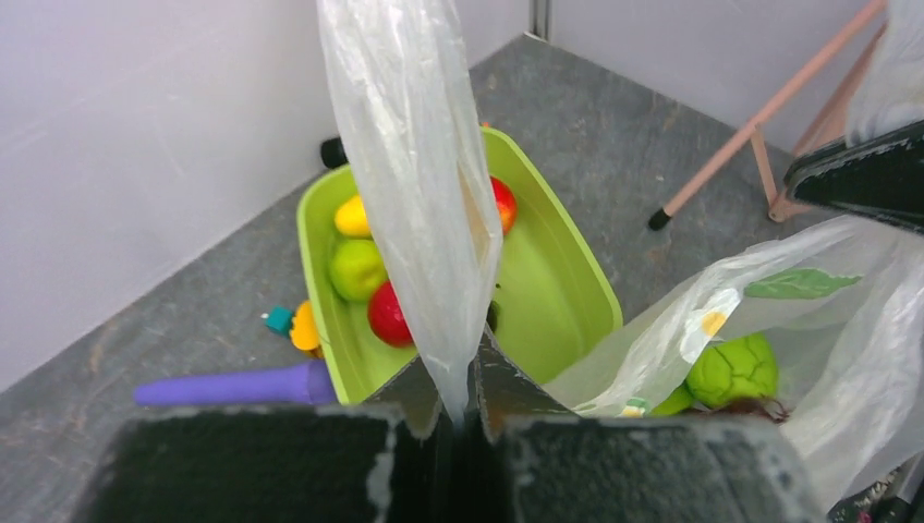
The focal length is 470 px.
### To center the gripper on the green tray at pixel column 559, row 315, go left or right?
right

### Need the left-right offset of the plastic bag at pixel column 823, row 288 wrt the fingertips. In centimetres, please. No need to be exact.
right: 16 centimetres

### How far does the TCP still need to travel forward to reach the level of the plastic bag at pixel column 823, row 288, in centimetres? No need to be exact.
4 centimetres

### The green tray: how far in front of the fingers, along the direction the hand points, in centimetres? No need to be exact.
21 centimetres

